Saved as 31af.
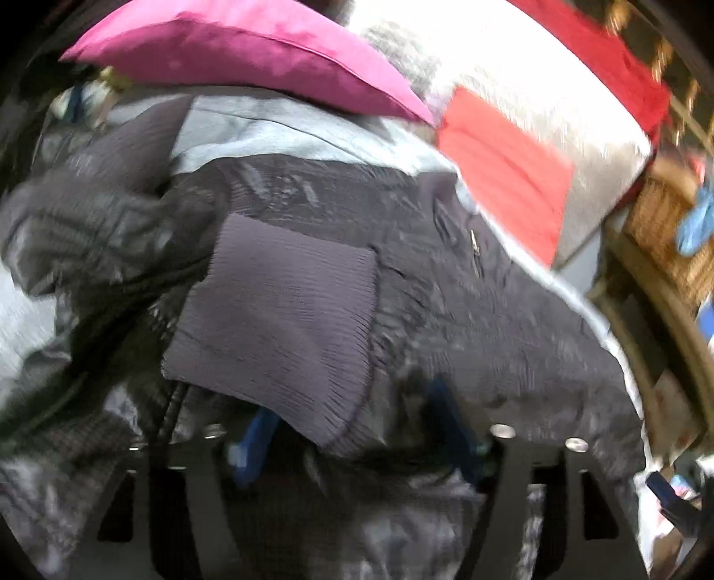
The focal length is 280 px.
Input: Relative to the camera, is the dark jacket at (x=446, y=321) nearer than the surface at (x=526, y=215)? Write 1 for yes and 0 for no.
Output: 1
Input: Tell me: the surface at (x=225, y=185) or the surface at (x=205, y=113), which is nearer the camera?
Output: The surface at (x=225, y=185).
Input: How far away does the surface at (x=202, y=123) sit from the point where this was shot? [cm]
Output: 18.1 cm.
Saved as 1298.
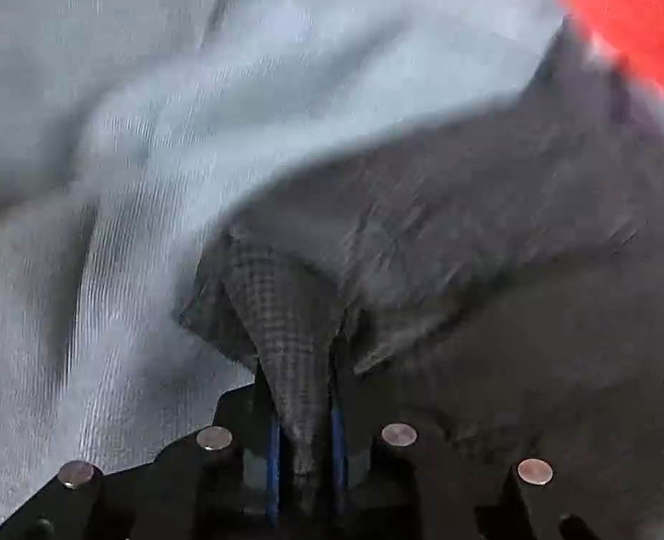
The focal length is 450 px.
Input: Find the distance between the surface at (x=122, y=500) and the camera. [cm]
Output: 6.8 cm.
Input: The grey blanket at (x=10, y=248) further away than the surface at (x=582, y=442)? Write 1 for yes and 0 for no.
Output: 1
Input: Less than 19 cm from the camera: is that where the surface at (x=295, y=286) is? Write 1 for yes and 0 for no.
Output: 1
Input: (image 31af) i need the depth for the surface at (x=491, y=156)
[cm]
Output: 45.0 cm.
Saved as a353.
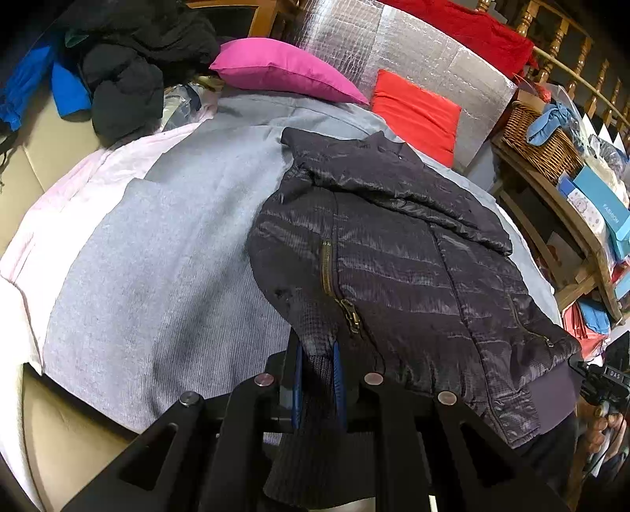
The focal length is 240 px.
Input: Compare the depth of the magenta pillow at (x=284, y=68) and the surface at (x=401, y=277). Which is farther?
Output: The magenta pillow at (x=284, y=68).
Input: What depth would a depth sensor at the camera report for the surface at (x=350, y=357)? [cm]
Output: 8.7 cm.
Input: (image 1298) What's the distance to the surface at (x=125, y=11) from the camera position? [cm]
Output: 17.1 cm.
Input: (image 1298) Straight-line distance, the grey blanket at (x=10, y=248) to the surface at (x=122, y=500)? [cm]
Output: 10.6 cm.
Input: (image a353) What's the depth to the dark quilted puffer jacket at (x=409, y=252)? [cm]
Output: 29.8 cm.
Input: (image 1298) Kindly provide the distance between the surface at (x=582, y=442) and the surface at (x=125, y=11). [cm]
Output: 25.2 cm.
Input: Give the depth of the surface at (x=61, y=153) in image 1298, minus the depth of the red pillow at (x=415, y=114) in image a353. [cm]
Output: -58.2 cm.
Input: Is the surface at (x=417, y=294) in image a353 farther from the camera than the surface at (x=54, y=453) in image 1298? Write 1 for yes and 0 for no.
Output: 1
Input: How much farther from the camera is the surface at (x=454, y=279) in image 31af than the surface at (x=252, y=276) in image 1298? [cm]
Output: 6.7 cm.
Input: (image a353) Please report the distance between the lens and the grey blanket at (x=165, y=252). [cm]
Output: 21.8 cm.
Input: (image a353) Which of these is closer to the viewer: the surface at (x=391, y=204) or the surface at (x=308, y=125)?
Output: The surface at (x=391, y=204).
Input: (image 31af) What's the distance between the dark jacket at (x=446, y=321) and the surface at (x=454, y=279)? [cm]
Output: 4.2 cm.
